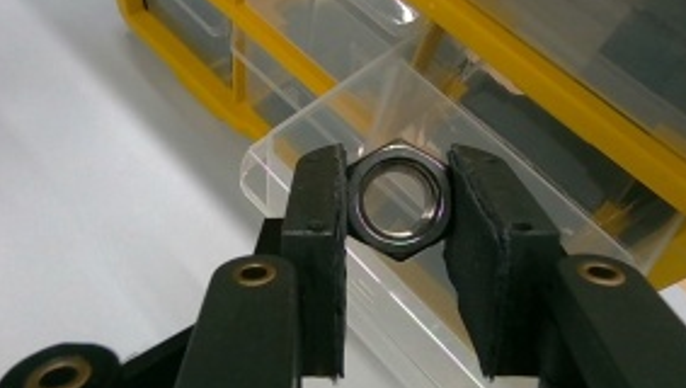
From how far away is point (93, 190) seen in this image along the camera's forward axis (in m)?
0.36

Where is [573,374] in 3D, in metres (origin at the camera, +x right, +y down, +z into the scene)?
(0.030, 0.023, 0.069)

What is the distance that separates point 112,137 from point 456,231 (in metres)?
0.35

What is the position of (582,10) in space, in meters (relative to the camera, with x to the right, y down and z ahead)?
(0.079, -0.061, 0.168)

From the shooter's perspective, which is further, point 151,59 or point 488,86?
point 151,59

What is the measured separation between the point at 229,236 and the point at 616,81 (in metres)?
0.27

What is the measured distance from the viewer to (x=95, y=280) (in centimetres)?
33.7

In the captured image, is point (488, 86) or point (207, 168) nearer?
point (488, 86)

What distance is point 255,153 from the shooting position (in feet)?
0.57

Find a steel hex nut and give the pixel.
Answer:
[396, 202]

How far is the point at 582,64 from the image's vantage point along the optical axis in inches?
7.03

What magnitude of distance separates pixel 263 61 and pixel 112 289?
17.0 centimetres

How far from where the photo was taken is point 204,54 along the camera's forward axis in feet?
1.29

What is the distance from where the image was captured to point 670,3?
149 millimetres

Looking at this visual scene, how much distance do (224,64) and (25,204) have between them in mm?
162

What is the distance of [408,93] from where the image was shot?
0.21m

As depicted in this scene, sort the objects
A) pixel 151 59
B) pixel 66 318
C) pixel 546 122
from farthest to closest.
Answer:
pixel 151 59, pixel 66 318, pixel 546 122

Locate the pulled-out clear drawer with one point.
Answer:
(391, 267)

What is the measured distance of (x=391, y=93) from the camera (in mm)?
211
